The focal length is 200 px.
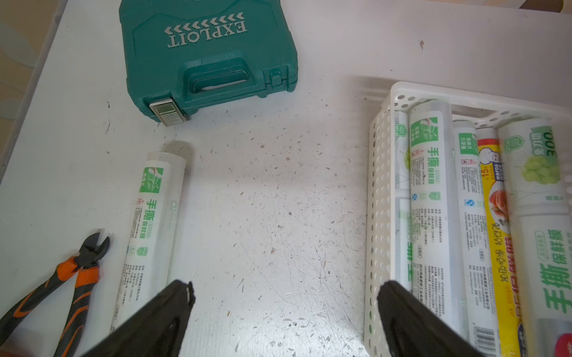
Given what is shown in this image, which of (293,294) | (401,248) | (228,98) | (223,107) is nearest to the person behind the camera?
(401,248)

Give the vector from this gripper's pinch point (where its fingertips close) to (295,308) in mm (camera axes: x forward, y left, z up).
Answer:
(175, -13, -116)

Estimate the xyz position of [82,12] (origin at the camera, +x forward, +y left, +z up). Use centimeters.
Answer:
(35.9, 36.7, 28.0)

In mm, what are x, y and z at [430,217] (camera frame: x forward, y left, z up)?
(230, -168, -43)

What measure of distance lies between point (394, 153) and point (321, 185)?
10.8cm

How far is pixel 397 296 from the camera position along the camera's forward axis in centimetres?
8.2

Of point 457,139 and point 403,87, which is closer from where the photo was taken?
point 403,87

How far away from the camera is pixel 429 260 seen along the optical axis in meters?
0.22

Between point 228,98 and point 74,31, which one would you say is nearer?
point 228,98

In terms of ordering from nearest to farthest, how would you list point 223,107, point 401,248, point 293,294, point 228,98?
1. point 401,248
2. point 293,294
3. point 228,98
4. point 223,107

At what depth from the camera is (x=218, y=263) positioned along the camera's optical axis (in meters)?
0.28

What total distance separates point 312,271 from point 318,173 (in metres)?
0.14

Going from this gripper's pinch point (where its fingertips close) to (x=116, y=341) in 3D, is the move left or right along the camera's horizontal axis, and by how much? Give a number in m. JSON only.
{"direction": "left", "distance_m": 0.051}

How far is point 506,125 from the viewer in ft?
0.92

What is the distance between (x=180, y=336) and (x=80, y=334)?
28.0cm

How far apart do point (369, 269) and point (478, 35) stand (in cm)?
48.1

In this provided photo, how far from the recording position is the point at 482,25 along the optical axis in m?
0.40

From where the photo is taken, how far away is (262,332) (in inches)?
10.32

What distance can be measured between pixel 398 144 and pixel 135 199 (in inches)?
15.05

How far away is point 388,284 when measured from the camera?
9.0 cm

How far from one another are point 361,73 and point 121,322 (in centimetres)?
47.4

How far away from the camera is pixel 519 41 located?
0.39m

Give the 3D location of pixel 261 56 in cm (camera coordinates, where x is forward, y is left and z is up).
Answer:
(28.8, 3.5, 16.4)

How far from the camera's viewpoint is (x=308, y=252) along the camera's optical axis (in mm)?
287

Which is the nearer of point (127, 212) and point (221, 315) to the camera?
point (221, 315)

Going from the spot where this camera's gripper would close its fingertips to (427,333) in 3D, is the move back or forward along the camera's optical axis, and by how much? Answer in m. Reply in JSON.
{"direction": "back", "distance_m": 0.029}

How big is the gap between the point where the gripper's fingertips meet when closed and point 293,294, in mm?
205
